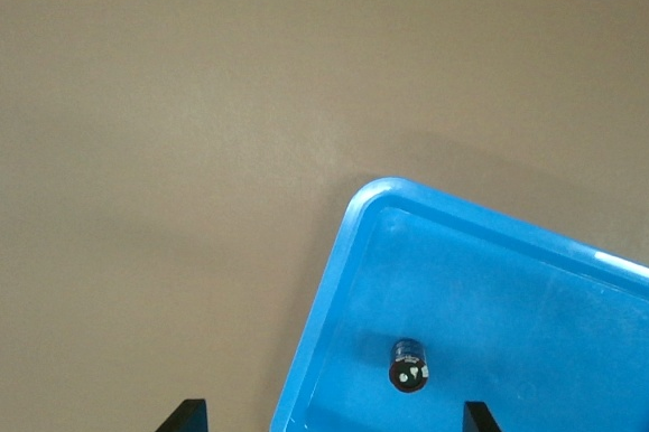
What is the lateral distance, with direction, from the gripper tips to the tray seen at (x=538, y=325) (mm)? right 159
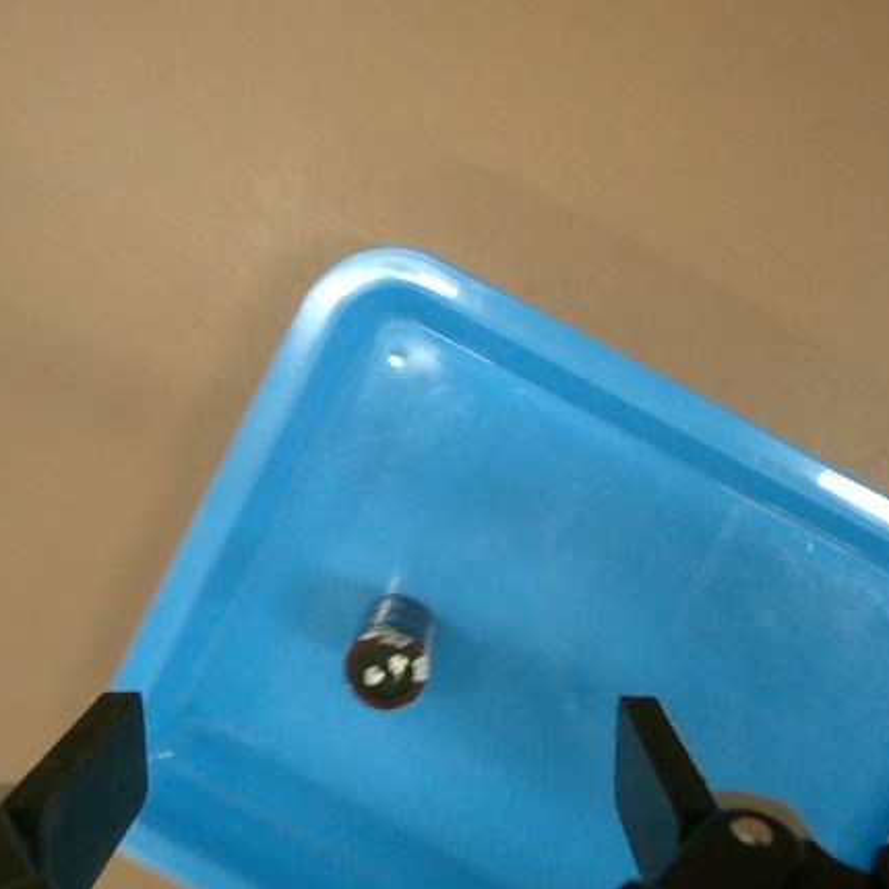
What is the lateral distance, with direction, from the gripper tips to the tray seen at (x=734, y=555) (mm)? right 133
